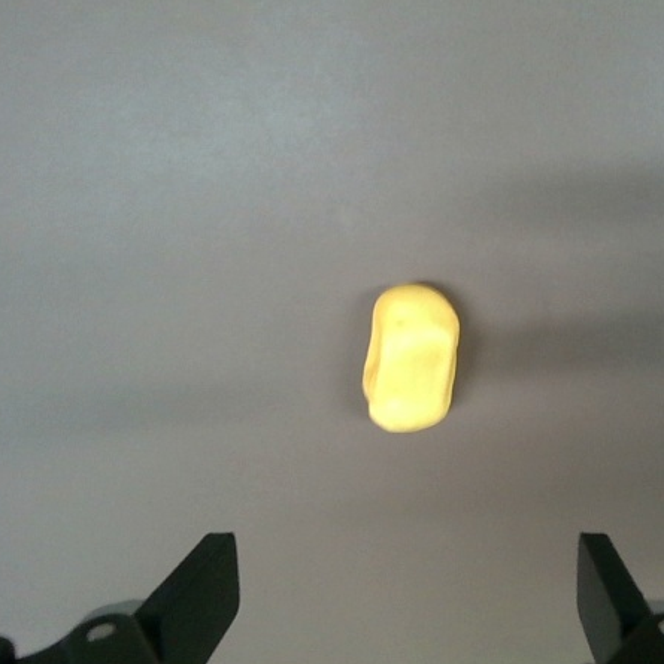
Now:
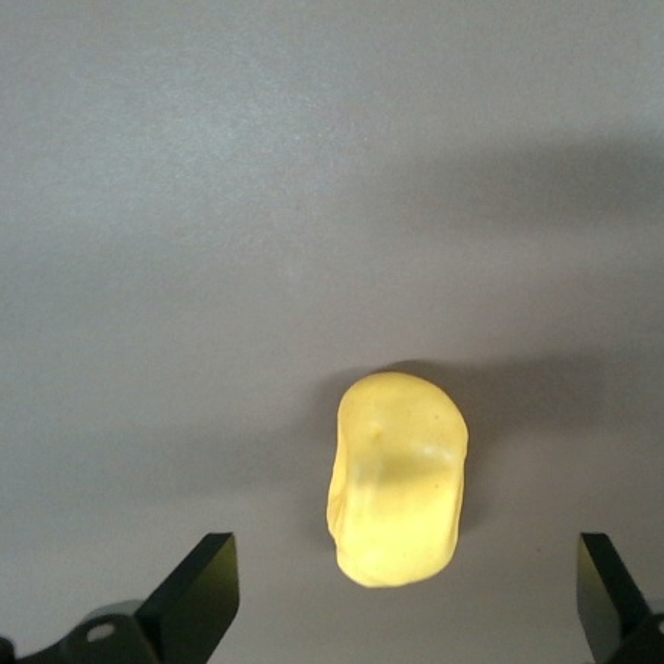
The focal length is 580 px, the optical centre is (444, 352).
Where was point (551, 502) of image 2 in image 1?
[514, 385]
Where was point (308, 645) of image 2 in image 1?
[339, 489]
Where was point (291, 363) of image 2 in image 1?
[342, 279]
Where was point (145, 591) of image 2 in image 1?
[227, 444]
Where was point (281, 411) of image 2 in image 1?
[333, 313]
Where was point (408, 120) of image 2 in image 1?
[428, 119]
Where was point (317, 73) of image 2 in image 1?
[371, 87]
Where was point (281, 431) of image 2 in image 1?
[331, 327]
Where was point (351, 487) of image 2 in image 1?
[382, 354]
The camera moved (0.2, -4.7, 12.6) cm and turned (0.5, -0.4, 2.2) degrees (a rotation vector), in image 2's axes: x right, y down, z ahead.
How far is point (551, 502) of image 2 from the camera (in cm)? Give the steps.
In image 1: (514, 385)
Lens distortion: small
Without the rotation = (514, 385) rotated by (-0.5, 0.4, -2.2) degrees = (519, 387)
Parallax in y = 387 - 502 = -115 px
Pixels from centre = 387 - 352 = 35 px
Depth = (focal length * move down - pixels from centre * move ahead) / parallax = (580 * (-4.7) - 35 * 12.6) / (-115) = (-2726 - 441) / (-115) = -3167 / (-115) = 27.5 cm
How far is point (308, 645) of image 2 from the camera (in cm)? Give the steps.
In image 1: (339, 489)
Lens distortion: small
Without the rotation = (339, 489) rotated by (-0.5, 0.4, -2.2) degrees = (348, 498)
Parallax in y = 498 - 645 = -147 px
Pixels from centre = 498 - 352 = 146 px
Depth = (focal length * move down - pixels from centre * move ahead) / parallax = (580 * (-4.7) - 146 * 12.6) / (-147) = (-2726 - 1839.6) / (-147) = -4565.6 / (-147) = 31.1 cm
